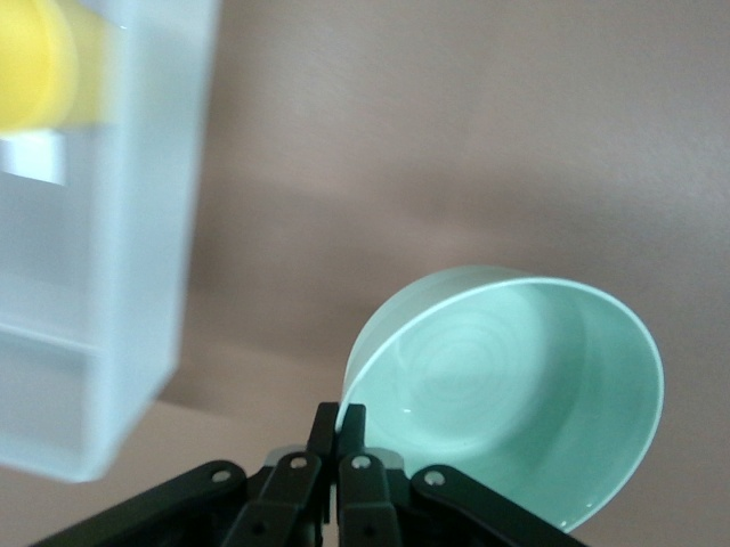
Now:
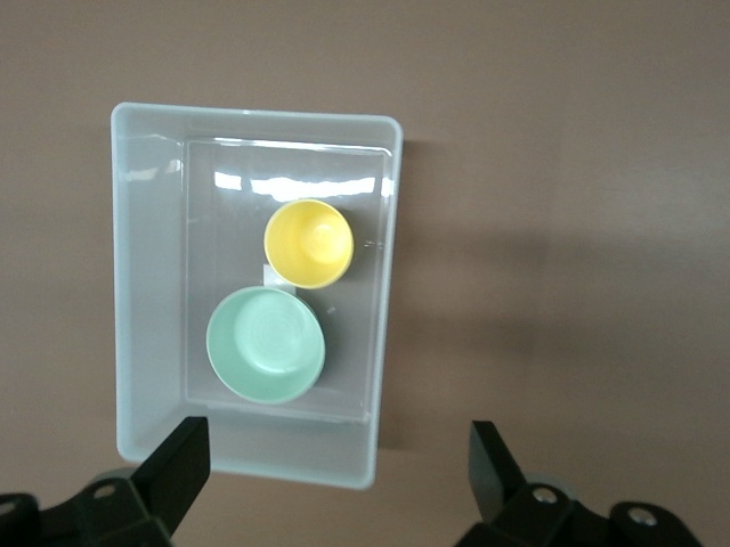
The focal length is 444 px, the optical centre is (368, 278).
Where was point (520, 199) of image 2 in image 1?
[435, 59]
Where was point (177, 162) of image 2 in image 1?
out of view
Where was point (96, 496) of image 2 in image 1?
on the gripper
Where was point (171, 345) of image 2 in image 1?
out of view
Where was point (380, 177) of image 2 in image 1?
out of view
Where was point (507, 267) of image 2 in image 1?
[396, 171]
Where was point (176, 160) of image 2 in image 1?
out of view
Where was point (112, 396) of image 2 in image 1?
out of view
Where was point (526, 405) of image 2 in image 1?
hidden
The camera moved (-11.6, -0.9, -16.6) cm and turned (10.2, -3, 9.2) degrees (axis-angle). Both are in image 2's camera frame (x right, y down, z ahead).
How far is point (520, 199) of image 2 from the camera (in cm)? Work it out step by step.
In image 1: (435, 59)
Lens distortion: small
With the camera's turn undone = (435, 59) rotated by (-10.2, 3, -9.2) degrees = (426, 140)
Disparity in x = 426 − 520 = -94 px
Pixels from centre = 426 − 368 = 58 px
Depth = (focal length × move right − pixels from centre × move ahead) / disparity = (444 × (-11.6) − 58 × (-16.6)) / (-94) = (-5150.4 − (-962.8)) / (-94) = -4187.6 / (-94) = 44.5 cm
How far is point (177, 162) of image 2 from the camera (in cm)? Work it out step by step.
In image 1: out of view, so can't triangulate
Depth by eye ≈ 46.2 cm
